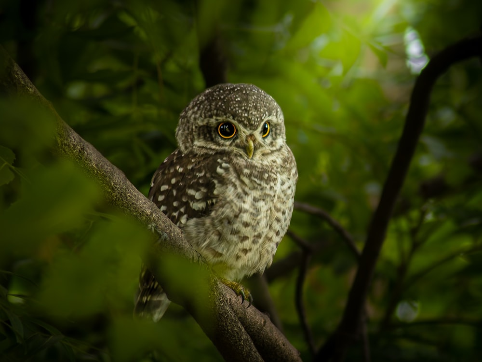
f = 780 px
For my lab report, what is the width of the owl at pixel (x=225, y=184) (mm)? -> Around 107mm, I'd say.
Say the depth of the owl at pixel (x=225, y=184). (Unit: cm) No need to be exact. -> I'd estimate 59cm.
